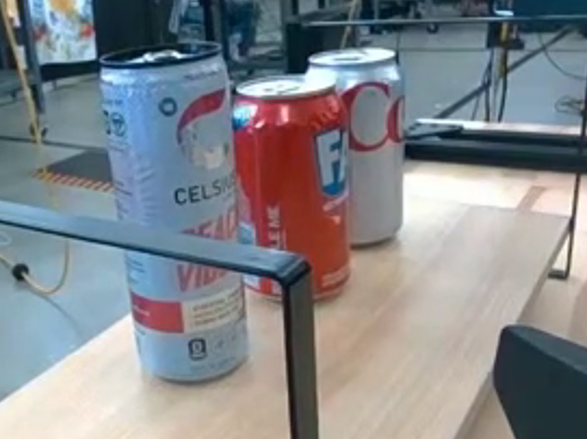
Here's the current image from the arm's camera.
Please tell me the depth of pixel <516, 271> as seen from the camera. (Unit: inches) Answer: 17.6in
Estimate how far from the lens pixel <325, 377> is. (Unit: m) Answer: 0.340m
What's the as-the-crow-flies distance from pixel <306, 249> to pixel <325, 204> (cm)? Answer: 2.8cm
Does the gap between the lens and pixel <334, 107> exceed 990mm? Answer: No
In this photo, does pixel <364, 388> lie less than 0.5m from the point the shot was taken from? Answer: Yes
